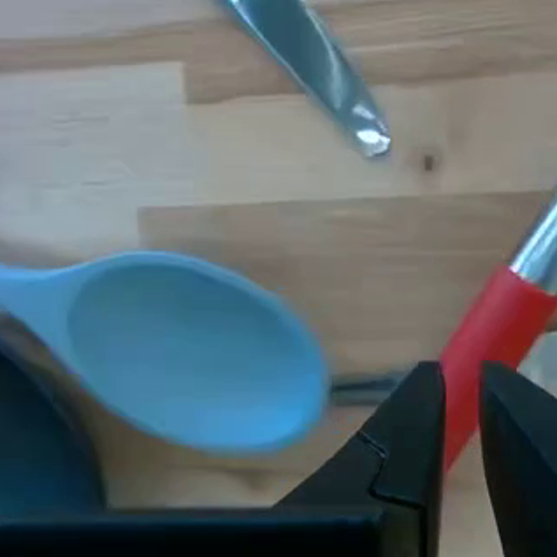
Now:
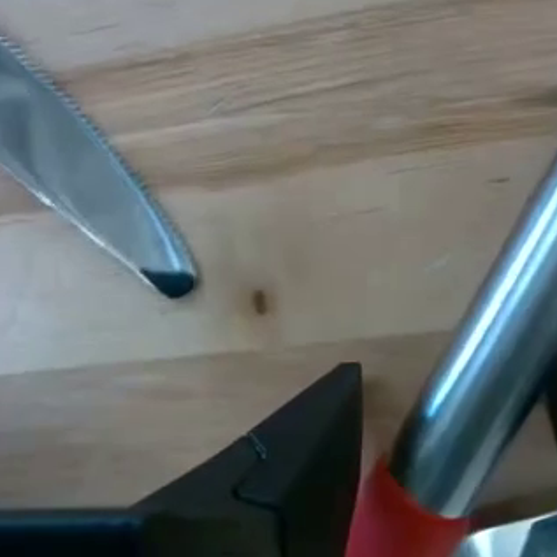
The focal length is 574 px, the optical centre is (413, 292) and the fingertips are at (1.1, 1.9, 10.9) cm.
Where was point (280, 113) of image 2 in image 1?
[459, 40]
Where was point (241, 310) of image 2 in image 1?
[415, 168]
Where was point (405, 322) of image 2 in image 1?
[523, 183]
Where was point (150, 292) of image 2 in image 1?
[357, 152]
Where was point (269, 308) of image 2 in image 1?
[434, 168]
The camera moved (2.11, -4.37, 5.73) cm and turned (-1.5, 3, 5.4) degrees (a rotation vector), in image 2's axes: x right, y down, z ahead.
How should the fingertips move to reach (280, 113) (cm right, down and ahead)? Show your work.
Match in image 1: (459, 40)
Lens distortion: small
Corrected for the turn = (459, 40) rotated by (1.5, -3, -5.4) degrees = (404, 21)
Parallax in x = 404 - 280 = 124 px
Pixels from centre = 404 - 413 = -9 px
Depth = (focal length * move right - pixels from centre * move ahead) / parallax = (574 * 2.11 - (-9) * 5.73) / 124 = (1211.14 - (-51.57)) / 124 = 1262.71 / 124 = 10.2 cm
Right of the camera = (x - centre x) * depth / focal length = (280 - 413) * 10.2 / 574 = -2.4 cm
Down from the camera = (y - centre y) * depth / focal length = (113 - 292) * 10.2 / 574 = -3.2 cm
From the fingertips = (right, down, depth) - fingertips = (-2.4, -3.2, 10.2) - (1.1, 1.9, 10.9) = (-3.5, -5.1, -0.7) cm
Between the fingers? no
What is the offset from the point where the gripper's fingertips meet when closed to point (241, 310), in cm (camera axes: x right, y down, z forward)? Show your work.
Match in image 1: (415, 168)
Lens distortion: small
Corrected for the turn = (415, 168) rotated by (1.5, -3, -5.4) degrees = (372, 154)
Parallax in y = 154 - 310 = -156 px
Pixels from centre = 154 - 292 = -138 px
Depth = (focal length * move down - pixels from centre * move ahead) / parallax = (574 * (-4.37) - (-138) * 5.73) / (-156) = (-2508.38 - (-790.74)) / (-156) = -1717.64 / (-156) = 11.0 cm
Right of the camera = (x - centre x) * depth / focal length = (241 - 413) * 11.0 / 574 = -3.3 cm
Down from the camera = (y - centre y) * depth / focal length = (310 - 292) * 11.0 / 574 = 0.3 cm
From the fingertips = (right, down, depth) - fingertips = (-3.3, 0.3, 11.0) - (1.1, 1.9, 10.9) = (-4.4, -1.6, 0.1) cm
Between the fingers? maybe
